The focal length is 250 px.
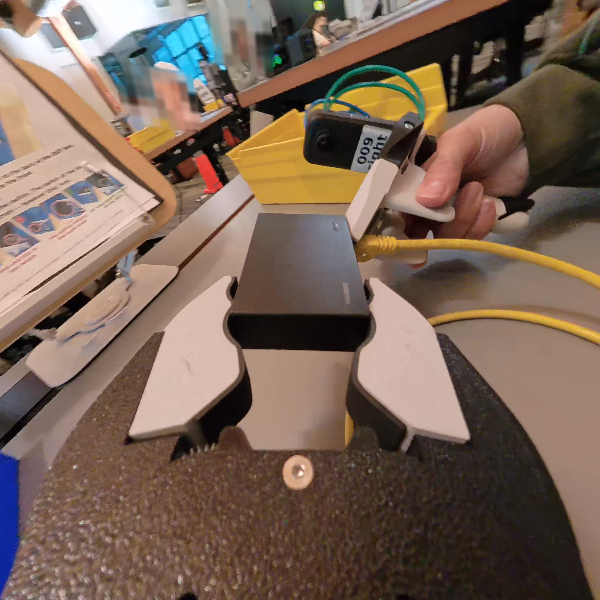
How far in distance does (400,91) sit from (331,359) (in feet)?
1.455

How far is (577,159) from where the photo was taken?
0.187m

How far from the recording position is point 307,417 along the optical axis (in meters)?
0.184

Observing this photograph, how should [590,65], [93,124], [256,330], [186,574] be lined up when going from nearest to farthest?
[186,574] < [256,330] < [590,65] < [93,124]

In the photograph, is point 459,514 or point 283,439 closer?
point 459,514

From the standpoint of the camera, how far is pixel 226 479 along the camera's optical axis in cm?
4.8

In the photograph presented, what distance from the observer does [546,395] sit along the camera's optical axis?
14.5cm

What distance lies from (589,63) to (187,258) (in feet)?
1.624

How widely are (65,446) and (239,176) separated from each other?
765 millimetres

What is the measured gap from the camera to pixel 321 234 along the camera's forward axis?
0.139 metres

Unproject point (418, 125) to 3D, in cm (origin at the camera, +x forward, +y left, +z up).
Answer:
(16.2, -7.6, 11.2)

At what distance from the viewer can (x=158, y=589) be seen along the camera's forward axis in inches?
1.44

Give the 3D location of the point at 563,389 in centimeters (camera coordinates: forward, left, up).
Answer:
(14.5, -15.1, -5.1)

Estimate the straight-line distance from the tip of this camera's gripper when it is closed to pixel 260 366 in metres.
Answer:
0.119

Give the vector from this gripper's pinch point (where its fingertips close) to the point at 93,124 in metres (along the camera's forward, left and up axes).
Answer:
(0.183, 0.267, 0.216)

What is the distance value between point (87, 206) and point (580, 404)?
46.8 cm

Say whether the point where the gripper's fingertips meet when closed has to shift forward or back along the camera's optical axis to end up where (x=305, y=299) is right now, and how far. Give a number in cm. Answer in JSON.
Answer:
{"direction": "back", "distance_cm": 4.3}

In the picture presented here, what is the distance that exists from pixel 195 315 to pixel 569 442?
0.194m

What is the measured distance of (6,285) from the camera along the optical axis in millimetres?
246

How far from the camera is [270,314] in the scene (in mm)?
94

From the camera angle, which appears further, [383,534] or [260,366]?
[260,366]

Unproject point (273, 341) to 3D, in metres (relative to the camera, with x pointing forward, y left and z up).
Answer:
(0.102, 0.011, -0.017)

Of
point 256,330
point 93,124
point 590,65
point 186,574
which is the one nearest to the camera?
point 186,574

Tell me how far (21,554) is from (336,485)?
0.178 ft

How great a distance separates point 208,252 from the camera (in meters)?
0.435

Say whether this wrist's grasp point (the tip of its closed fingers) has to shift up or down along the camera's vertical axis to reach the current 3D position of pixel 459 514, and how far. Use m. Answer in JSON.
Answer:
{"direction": "down", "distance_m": 0.048}

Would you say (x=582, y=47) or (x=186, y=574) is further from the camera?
(x=582, y=47)
